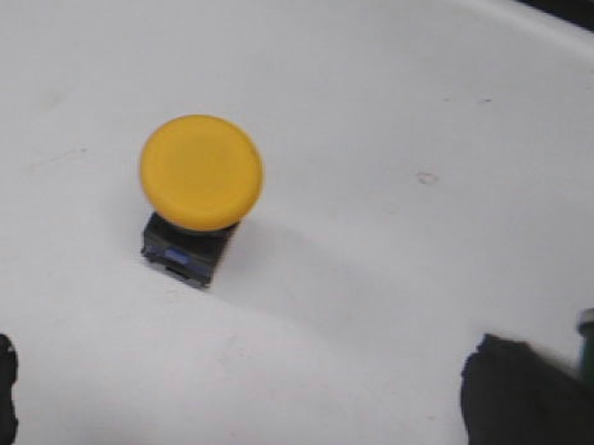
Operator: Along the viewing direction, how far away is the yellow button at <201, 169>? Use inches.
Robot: 7.4in
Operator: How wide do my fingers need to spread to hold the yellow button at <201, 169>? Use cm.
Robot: 3.6cm
